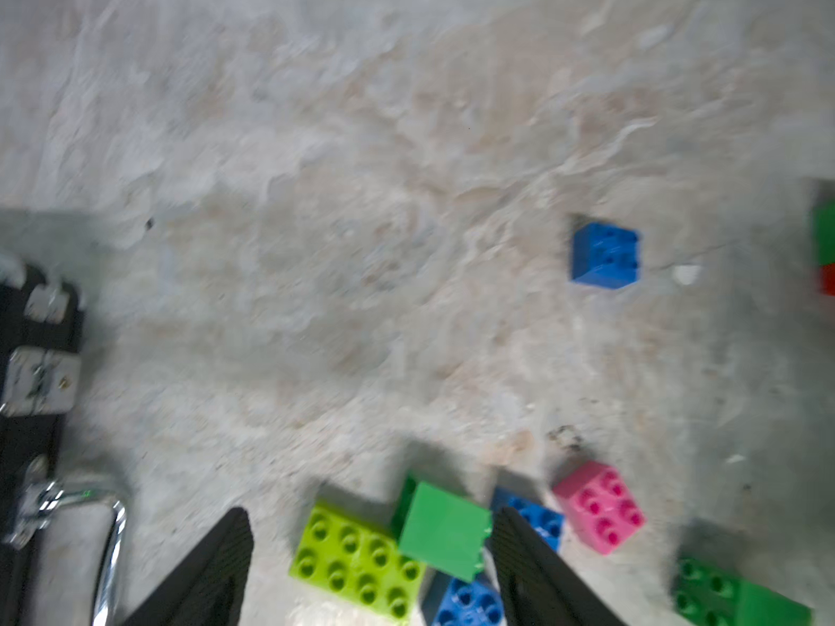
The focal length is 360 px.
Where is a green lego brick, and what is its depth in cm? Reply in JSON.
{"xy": [348, 561], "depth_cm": 18.2}
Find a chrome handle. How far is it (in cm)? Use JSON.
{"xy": [47, 494], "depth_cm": 16.4}
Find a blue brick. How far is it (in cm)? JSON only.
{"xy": [606, 260], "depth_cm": 22.0}
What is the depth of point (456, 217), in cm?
24.0
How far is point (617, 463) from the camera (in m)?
0.22
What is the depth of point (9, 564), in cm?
15.8
